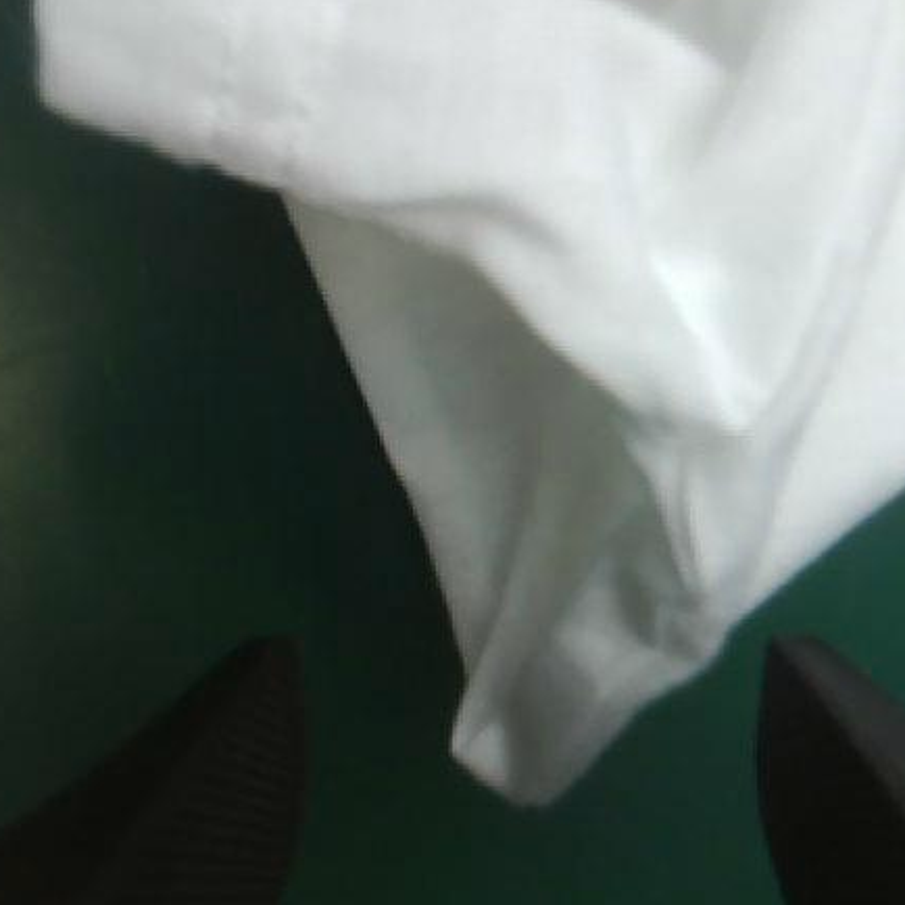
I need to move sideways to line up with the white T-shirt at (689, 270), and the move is 1.2cm to the right.
